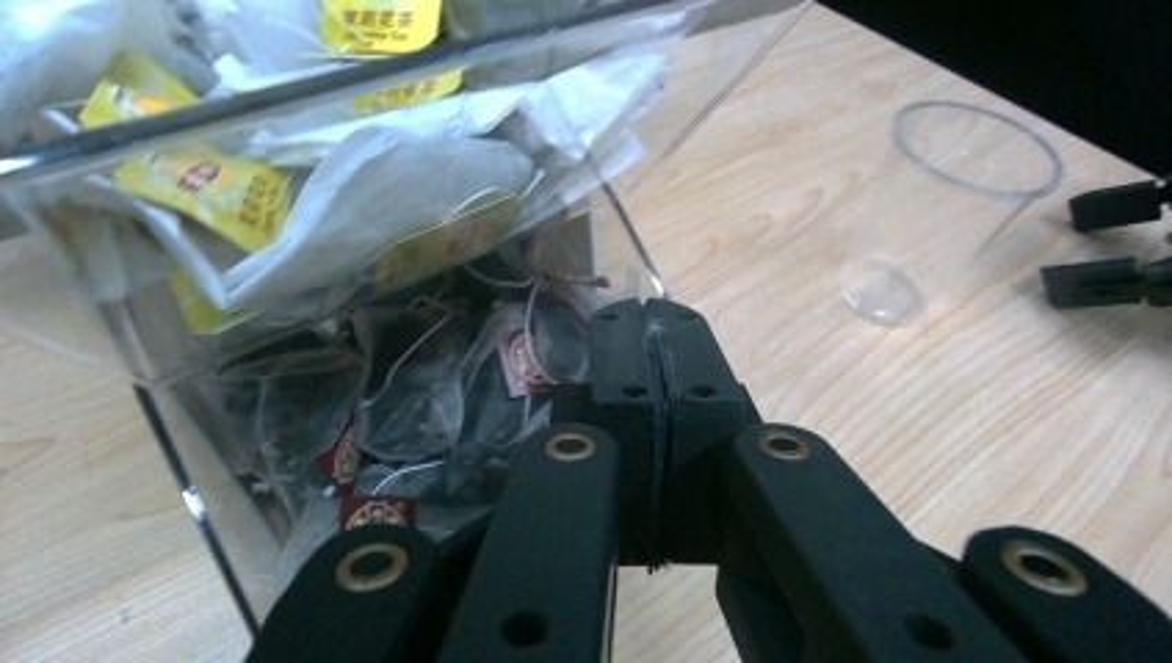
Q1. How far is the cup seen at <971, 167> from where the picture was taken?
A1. around 28.9 cm

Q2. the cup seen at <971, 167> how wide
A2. around 6.1 cm

